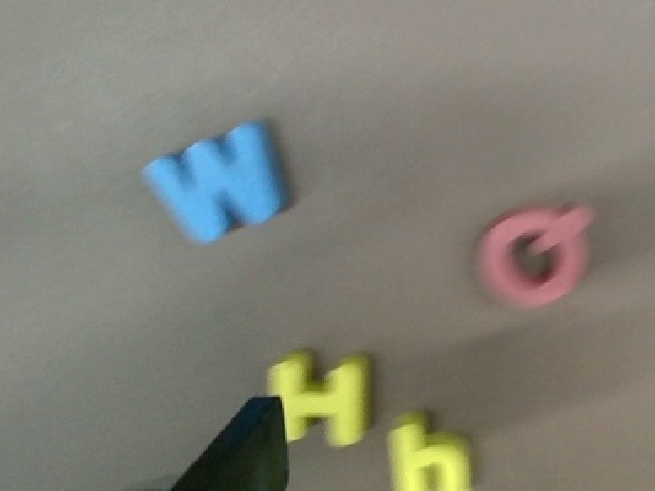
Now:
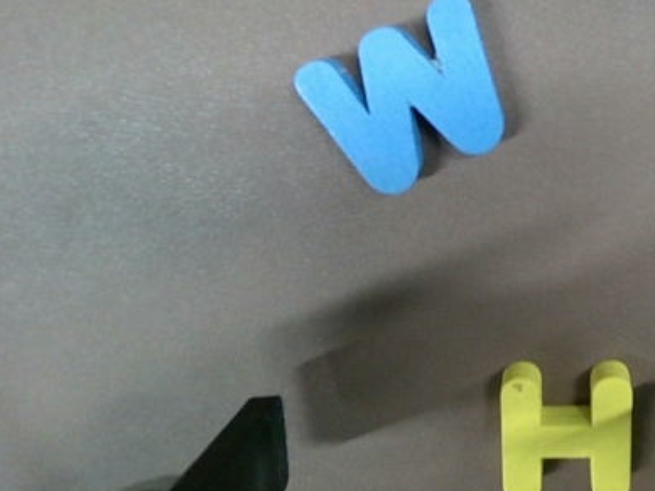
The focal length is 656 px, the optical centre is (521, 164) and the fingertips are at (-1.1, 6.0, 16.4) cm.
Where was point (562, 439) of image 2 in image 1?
[314, 403]
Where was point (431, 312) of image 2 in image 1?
[227, 317]
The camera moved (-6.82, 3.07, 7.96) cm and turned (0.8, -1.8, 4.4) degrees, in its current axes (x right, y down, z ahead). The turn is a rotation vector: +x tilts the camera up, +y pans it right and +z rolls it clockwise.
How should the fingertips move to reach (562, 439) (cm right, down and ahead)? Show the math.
In image 1: (314, 403)
Lens distortion: small
Without the rotation = (314, 403) rotated by (-0.8, 1.8, -4.4) degrees = (355, 426)
Shift in x = 355 − 562 = -207 px
Pixels from centre = 355 − 521 = -166 px
Depth = (focal length × move right − pixels from centre × move ahead) ÷ shift = (656 × (-6.82) − (-166) × 7.96) ÷ (-207) = (-4473.92 − (-1321.36)) ÷ (-207) = -3152.56 ÷ (-207) = 15.2 cm
Right of the camera = (x − centre x) × depth ÷ focal length = (562 − 521) × 15.2 ÷ 656 = 0.9 cm
Down from the camera = (y − centre y) × depth ÷ focal length = (439 − 164) × 15.2 ÷ 656 = 6.4 cm
Offset = (right, down, depth) − fingertips = (0.9, 6.4, 15.2) − (-1.1, 6.0, 16.4) = (2.0, 0.4, -1.2) cm
Would closing now pinch that exact spot? maybe
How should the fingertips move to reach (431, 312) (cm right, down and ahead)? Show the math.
In image 1: (227, 317)
Lens distortion: small
Without the rotation = (227, 317) rotated by (-0.8, 1.8, -4.4) degrees = (263, 346)
Shift in x = 263 − 431 = -168 px
Pixels from centre = 263 − 521 = -258 px
Depth = (focal length × move right − pixels from centre × move ahead) ÷ shift = (656 × (-6.82) − (-258) × 7.96) ÷ (-168) = (-4473.92 − (-2053.68)) ÷ (-168) = -2420.24 ÷ (-168) = 14.4 cm
Right of the camera = (x − centre x) × depth ÷ focal length = (431 − 521) × 14.4 ÷ 656 = -2.0 cm
Down from the camera = (y − centre y) × depth ÷ focal length = (312 − 164) × 14.4 ÷ 656 = 3.2 cm
Offset = (right, down, depth) − fingertips = (-2.0, 3.2, 14.4) − (-1.1, 6.0, 16.4) = (-0.9, -2.8, -2.0) cm
Would closing now pinch that exact spot? no
